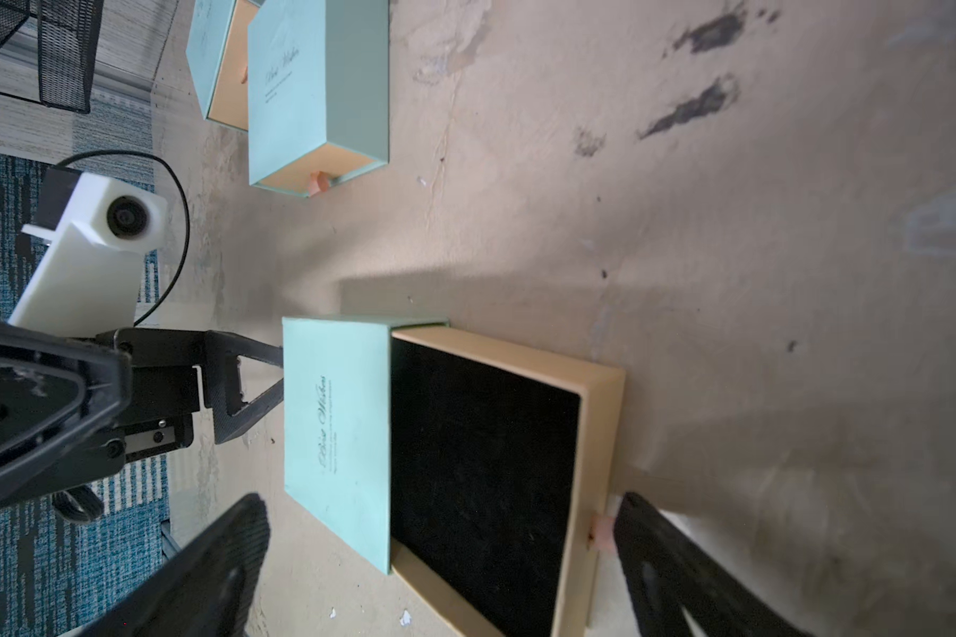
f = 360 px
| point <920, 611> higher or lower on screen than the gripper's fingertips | lower |
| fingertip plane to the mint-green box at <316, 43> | 13.7 centimetres |
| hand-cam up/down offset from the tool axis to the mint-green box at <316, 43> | 11.9 centimetres up |
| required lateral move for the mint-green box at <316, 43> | left |
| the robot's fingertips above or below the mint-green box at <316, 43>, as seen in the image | below |
